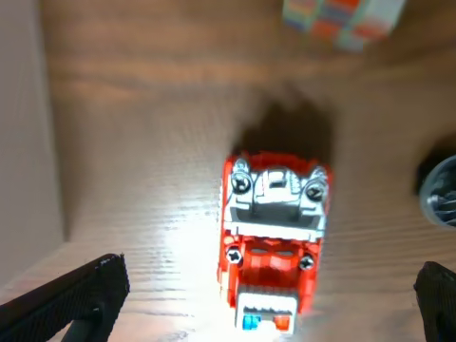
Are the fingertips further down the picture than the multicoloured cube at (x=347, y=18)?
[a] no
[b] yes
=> [b]
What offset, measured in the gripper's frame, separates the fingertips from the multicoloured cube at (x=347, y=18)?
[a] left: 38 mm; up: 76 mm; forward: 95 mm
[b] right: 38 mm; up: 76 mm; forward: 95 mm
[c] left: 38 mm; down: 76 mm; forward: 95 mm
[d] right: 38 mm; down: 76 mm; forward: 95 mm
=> [b]
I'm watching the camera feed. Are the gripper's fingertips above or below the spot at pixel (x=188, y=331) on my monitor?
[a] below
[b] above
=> [b]
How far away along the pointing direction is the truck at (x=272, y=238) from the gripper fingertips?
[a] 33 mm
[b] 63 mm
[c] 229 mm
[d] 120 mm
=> [b]
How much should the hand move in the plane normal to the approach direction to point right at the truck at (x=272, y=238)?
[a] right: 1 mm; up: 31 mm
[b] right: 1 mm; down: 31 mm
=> [b]
